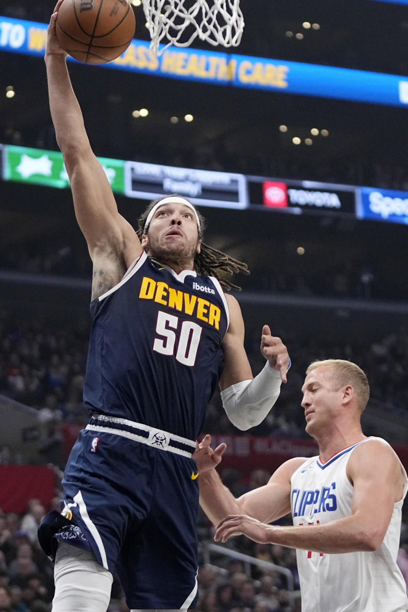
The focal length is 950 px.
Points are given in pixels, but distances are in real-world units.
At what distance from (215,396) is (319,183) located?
6403mm

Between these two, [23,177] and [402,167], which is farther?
[402,167]

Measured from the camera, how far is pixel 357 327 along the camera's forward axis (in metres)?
26.7

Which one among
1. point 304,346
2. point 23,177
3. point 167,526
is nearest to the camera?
point 167,526

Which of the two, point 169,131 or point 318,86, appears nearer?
point 318,86

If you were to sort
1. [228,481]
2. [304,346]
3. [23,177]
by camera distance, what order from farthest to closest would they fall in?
[304,346]
[23,177]
[228,481]

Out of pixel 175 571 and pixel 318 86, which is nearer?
pixel 175 571

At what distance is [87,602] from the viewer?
10.1ft

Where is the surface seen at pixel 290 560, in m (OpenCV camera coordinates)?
(1.20, 3.53, 13.25)

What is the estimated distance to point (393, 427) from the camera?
21.0 meters

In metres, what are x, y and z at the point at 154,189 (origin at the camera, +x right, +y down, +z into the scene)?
(-1.10, -2.58, 21.04)

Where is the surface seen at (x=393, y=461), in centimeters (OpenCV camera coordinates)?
(76, 62, 383)

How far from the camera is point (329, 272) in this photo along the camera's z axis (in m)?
28.8

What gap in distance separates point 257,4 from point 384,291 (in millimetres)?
8942

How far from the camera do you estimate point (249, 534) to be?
342 cm

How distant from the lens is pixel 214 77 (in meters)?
21.8

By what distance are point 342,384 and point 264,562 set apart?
881 cm

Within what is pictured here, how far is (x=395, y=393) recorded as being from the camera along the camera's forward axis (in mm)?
22313

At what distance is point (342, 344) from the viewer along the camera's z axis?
24.2 m

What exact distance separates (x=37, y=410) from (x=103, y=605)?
14021 mm

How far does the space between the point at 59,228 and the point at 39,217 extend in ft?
1.96

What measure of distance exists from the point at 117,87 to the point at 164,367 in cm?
2016

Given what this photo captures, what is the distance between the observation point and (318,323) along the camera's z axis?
2645 centimetres
